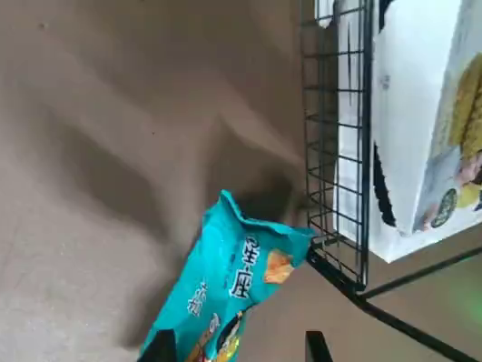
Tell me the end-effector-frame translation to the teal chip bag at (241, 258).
0.0 in to the left, then 1.5 in up, then 0.0 in forward
